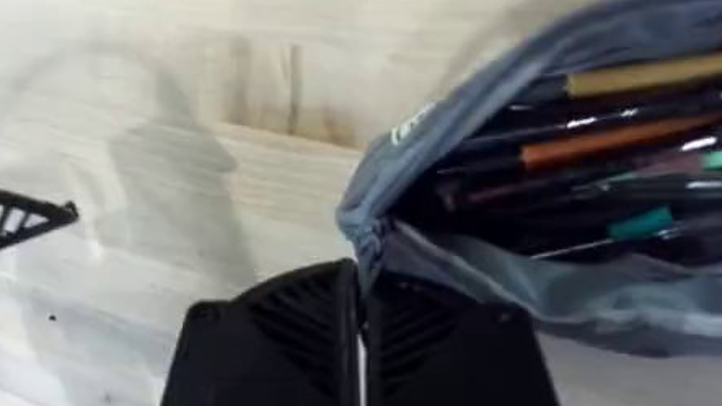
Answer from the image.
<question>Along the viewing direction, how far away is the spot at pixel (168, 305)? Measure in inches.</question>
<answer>Close to 14.3 in.</answer>
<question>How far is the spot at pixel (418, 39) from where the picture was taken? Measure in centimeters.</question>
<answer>The depth is 28.4 cm.</answer>
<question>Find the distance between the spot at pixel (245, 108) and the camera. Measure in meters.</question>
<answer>Maybe 0.321 m.</answer>
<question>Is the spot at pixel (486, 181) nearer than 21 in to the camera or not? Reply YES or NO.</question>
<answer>YES</answer>
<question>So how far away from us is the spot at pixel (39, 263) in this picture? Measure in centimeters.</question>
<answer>The depth is 39.3 cm.</answer>
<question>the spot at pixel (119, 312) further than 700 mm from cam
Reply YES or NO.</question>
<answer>NO</answer>
